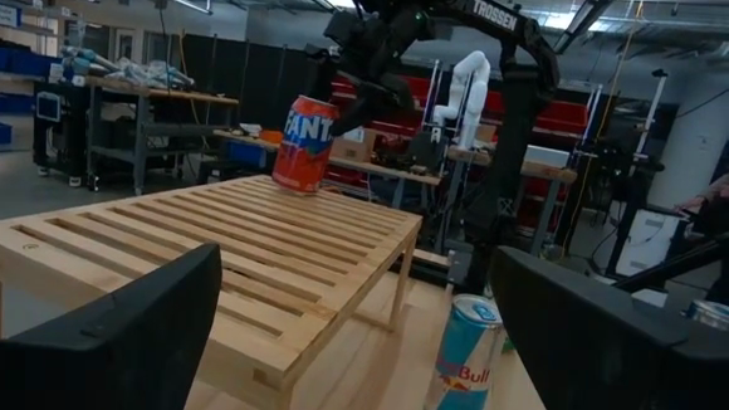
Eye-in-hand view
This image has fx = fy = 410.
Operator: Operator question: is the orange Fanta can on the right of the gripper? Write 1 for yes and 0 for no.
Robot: 0
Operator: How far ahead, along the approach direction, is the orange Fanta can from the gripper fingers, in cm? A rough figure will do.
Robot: 41 cm
